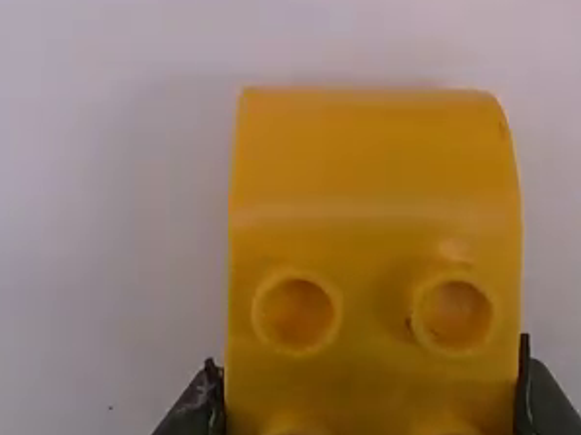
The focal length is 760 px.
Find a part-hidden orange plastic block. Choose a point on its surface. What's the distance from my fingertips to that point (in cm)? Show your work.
Where the fingertips would meet: at (342, 412), depth ≈ 9.5 cm
Part-hidden orange plastic block: at (375, 197), depth ≈ 8.1 cm
Ahead = object depth - fingertip depth = 8.1 - 9.5 = -1.4 cm
Right of the fingertips ≈ 0.3 cm
Down from the fingertips ≈ -2.8 cm
Total distance = sqrt(ahead^2 + right^2 + down^2) = sqrt((-1.4)^2 + 0.3^2 + (-2.8)^2) = 3.1 cm
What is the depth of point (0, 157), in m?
0.11
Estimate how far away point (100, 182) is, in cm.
10.7
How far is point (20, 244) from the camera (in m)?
0.11
